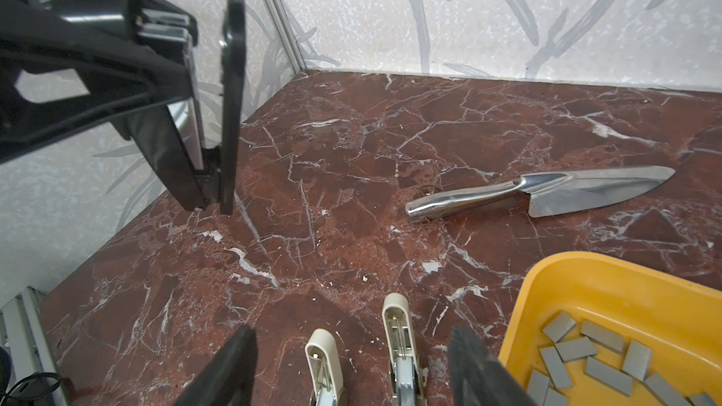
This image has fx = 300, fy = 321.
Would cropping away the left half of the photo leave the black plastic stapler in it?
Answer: No.
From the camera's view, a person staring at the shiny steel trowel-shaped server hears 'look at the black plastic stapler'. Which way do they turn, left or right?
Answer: Left.
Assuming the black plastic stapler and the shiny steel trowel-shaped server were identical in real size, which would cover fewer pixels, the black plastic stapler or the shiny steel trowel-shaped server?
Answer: The shiny steel trowel-shaped server.
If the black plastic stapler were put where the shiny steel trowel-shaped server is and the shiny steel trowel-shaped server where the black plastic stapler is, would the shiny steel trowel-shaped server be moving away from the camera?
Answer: No.
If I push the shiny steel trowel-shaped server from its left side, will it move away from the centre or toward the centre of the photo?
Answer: Away from the centre.
